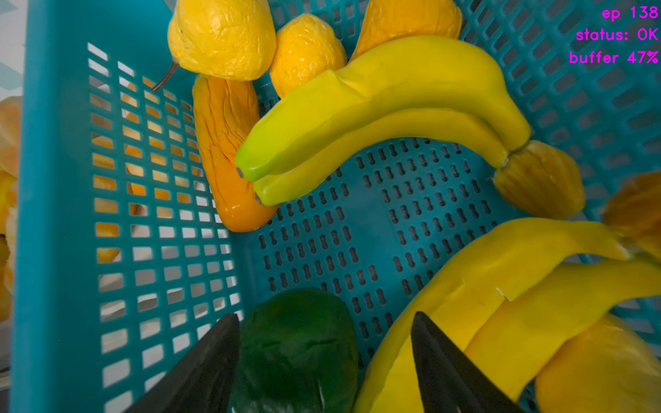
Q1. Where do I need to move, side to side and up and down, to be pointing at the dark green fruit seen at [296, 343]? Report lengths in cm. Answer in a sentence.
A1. Move 1.1 cm left and 1.0 cm down to align with the dark green fruit seen at [296, 343].

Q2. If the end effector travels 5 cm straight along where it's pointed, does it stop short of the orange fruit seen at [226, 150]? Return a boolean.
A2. true

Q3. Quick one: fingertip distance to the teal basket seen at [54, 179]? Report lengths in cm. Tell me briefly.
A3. Estimated at 12.0 cm.

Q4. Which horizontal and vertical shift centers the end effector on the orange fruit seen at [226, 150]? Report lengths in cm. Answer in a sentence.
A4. Move 6.2 cm left and 4.5 cm up.

